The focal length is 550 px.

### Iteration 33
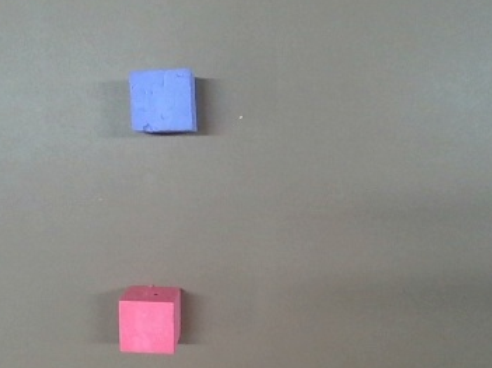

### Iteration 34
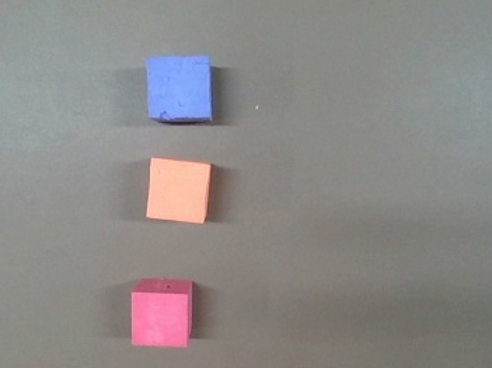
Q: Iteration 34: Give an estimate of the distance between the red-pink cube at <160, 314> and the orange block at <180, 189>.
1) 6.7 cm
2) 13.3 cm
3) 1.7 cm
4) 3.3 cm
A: 2)
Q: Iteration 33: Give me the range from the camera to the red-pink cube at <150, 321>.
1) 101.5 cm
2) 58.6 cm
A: 2)
